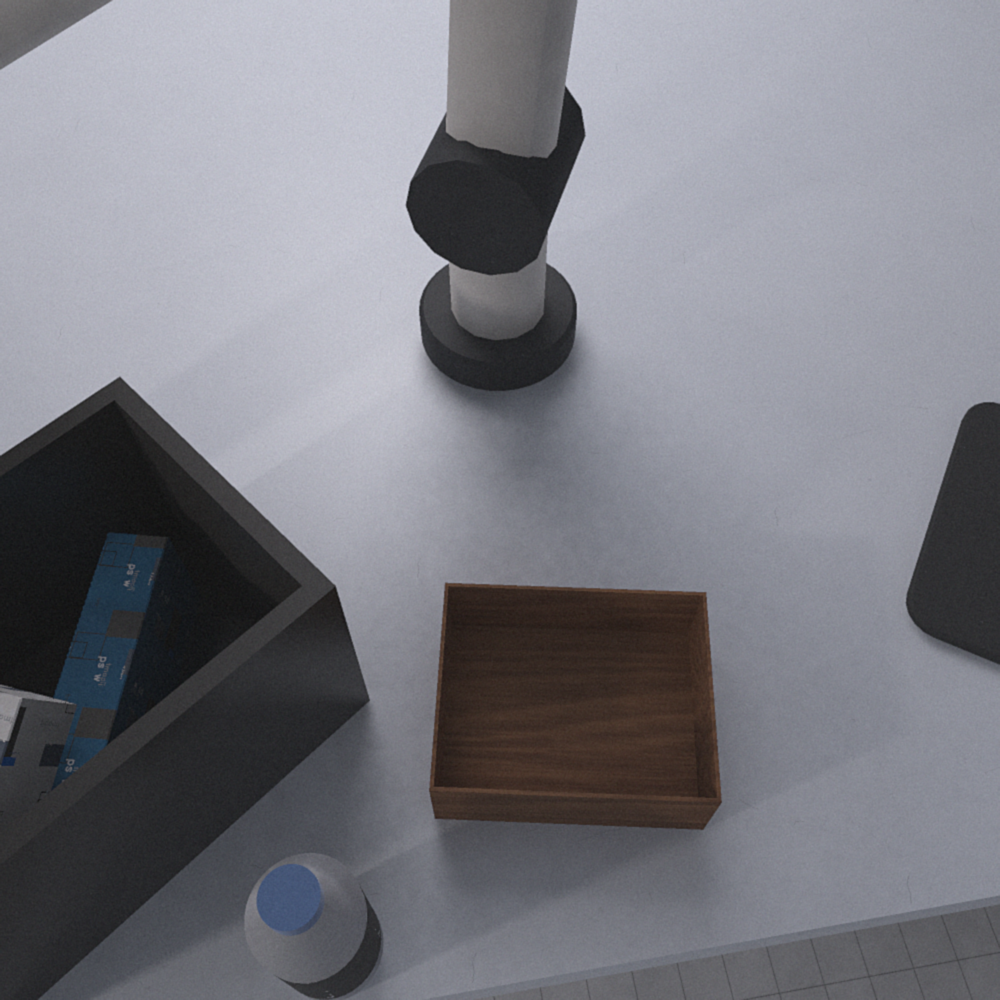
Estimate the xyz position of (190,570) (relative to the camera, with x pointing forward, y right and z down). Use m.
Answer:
(0.734, -0.222, 0.051)

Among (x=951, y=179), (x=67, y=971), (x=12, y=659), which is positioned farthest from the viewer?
(x=951, y=179)

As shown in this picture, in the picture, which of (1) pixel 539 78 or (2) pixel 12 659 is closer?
(1) pixel 539 78

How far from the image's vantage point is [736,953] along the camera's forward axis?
4.356ft

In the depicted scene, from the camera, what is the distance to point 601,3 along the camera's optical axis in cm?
109.9

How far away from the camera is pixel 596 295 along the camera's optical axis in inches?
34.55

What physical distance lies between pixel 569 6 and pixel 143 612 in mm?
436

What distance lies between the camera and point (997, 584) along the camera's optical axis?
721 mm

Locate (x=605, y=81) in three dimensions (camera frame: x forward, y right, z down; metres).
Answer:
(1.029, 0.106, -0.422)

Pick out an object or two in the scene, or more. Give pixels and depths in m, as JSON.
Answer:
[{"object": "bottle", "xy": [314, 927], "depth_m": 0.489}]

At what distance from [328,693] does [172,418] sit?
0.301 m

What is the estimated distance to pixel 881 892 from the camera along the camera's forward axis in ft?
2.042

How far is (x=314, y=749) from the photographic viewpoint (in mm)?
667

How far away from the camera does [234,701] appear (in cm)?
53.8

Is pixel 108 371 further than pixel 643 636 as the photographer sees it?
Yes

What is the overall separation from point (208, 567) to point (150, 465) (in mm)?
105

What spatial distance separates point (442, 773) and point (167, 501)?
10.39 inches

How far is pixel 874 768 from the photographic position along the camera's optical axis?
0.662 m
